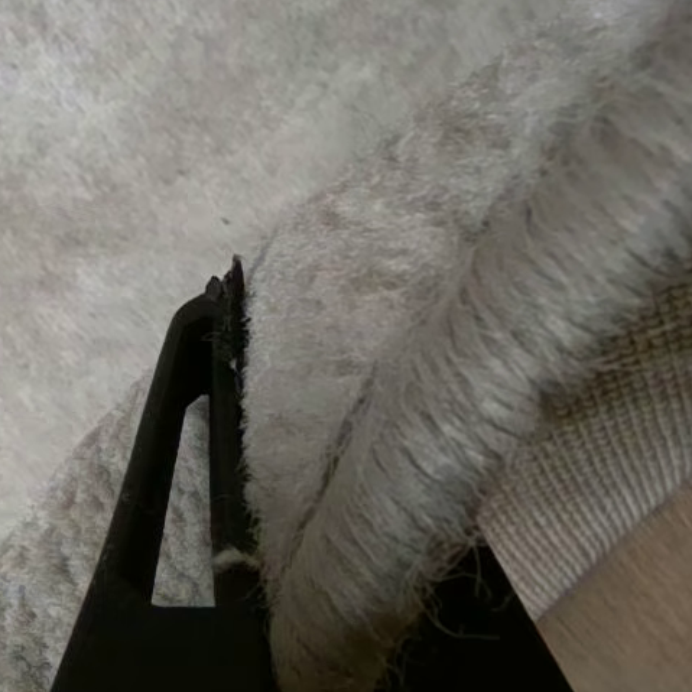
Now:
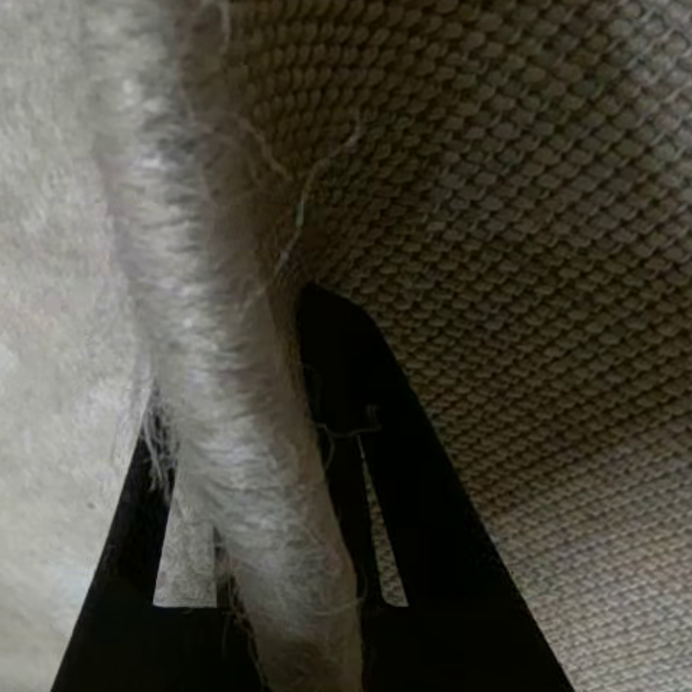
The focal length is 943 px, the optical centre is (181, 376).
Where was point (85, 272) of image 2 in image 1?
out of view
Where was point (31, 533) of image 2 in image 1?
out of view
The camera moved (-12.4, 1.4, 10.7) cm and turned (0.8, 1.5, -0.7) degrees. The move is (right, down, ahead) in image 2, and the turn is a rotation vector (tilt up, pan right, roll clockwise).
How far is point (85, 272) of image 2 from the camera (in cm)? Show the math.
In image 1: out of view, so can't triangulate
Depth by eye ≈ 37.2 cm
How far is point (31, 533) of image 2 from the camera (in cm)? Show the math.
In image 1: out of view, so can't triangulate
Depth by eye ≈ 55.9 cm
